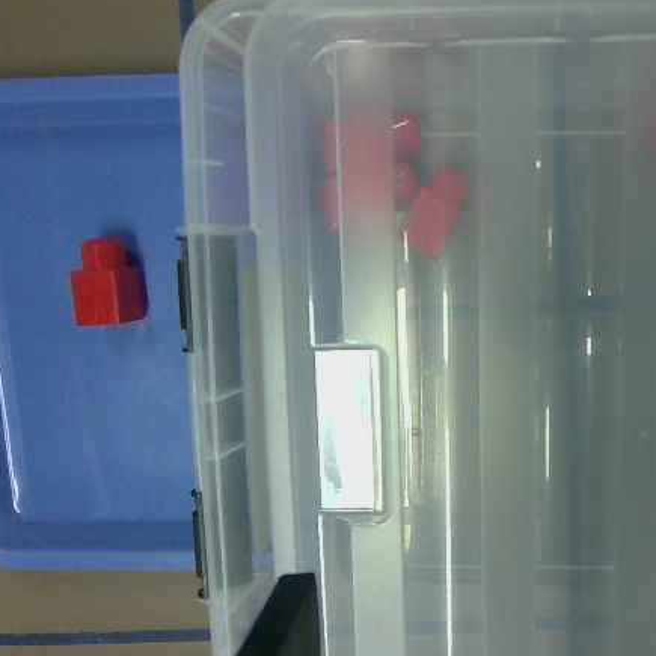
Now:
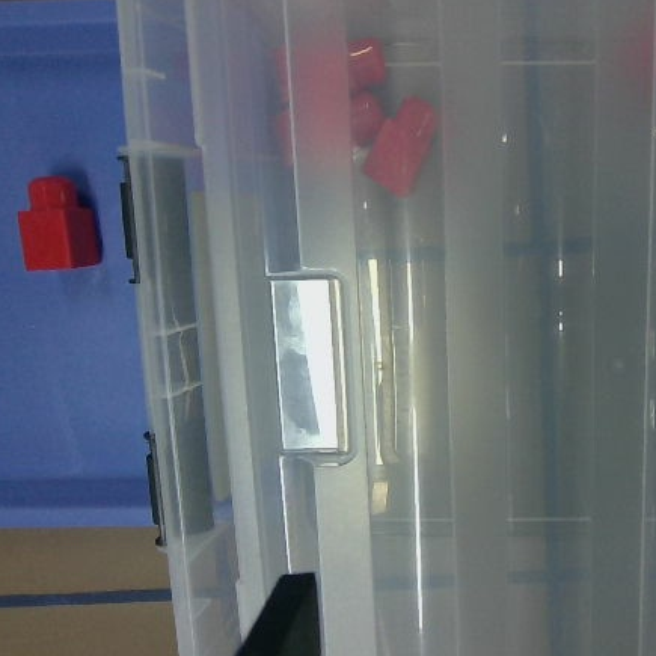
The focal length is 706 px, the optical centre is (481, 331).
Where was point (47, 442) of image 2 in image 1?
[88, 486]
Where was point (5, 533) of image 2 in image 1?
[44, 573]
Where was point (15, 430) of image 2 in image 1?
[58, 474]
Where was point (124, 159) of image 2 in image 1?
[182, 239]
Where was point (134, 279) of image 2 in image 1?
[187, 348]
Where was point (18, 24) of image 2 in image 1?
[79, 98]
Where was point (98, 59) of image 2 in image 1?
[151, 130]
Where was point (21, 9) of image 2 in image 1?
[83, 85]
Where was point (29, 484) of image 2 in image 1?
[69, 527]
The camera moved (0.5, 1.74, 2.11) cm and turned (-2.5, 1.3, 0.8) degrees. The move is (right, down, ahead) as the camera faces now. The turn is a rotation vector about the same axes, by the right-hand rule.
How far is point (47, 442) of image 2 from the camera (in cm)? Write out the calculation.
Match in image 1: (88, 486)
Lens distortion: small
Without the rotation = (88, 486) rotated by (2.5, -1.3, -0.8) degrees = (72, 461)
Parallax in x = 72 − 47 = 25 px
Pixels from centre = 72 − 481 = -409 px
Depth = (focal length × move right − pixels from centre × move ahead) ÷ parallax = (706 × 0.5 − (-409) × 2.11) ÷ 25 = (353 − (-862.99)) ÷ 25 = 1215.99 ÷ 25 = 48.6 cm
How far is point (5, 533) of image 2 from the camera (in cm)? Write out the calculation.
Match in image 1: (44, 573)
Lens distortion: small
Without the rotation = (44, 573) rotated by (2.5, -1.3, -0.8) degrees = (31, 548)
Parallax in x = 31 − 5 = 26 px
Pixels from centre = 31 − 481 = -450 px
Depth = (focal length × move right − pixels from centre × move ahead) ÷ parallax = (706 × 0.5 − (-450) × 2.11) ÷ 26 = (353 − (-949.5)) ÷ 26 = 1302.5 ÷ 26 = 50.1 cm
